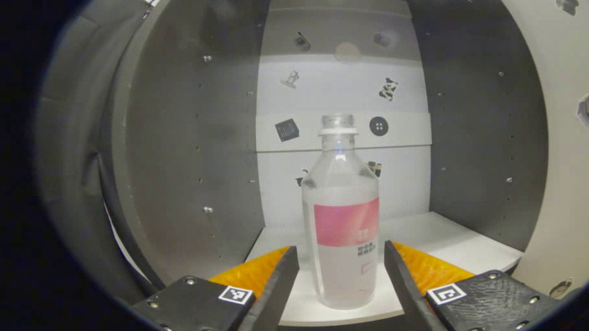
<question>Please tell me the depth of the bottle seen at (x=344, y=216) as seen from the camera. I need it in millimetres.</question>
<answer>141</answer>
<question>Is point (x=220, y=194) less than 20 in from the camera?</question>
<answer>yes</answer>
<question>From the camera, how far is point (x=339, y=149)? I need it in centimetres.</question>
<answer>15.5</answer>
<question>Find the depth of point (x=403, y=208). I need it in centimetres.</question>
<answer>41.7</answer>
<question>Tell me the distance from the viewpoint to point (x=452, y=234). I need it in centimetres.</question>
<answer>26.7</answer>
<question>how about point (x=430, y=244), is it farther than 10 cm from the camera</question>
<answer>yes</answer>
